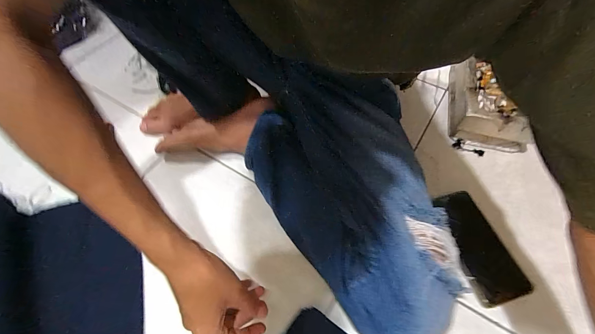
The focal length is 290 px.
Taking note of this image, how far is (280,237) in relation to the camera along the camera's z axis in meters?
0.451

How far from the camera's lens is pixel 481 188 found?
486 mm

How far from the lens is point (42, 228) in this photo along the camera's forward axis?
478 mm

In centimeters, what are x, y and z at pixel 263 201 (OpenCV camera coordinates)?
(-5.8, 5.8, 48.8)

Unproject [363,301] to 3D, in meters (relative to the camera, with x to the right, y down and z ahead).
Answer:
(0.073, 0.148, 0.317)

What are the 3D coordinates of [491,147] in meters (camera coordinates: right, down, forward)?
(0.355, -0.036, 0.529)

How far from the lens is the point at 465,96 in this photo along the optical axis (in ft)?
1.668

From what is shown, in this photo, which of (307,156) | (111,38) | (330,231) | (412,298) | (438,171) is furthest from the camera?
(111,38)

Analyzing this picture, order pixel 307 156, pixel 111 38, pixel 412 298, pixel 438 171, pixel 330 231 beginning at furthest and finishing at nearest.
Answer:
pixel 111 38 → pixel 438 171 → pixel 307 156 → pixel 330 231 → pixel 412 298

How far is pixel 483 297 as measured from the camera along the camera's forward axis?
398 mm

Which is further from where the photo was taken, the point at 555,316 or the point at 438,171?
the point at 438,171

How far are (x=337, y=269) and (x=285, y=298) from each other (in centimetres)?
10.5

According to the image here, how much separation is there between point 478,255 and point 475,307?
0.241ft

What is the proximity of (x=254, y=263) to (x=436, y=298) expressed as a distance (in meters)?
0.244

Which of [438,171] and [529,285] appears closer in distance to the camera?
[529,285]

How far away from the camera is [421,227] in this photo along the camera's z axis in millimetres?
336

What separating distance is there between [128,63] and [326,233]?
63.1 cm

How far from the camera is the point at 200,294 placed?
27.1 cm

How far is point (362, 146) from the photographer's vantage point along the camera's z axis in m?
0.396

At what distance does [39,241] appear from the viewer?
471 mm

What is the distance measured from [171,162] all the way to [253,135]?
0.180 meters

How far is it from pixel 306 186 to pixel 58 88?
29.7 cm

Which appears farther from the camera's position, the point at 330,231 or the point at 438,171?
the point at 438,171
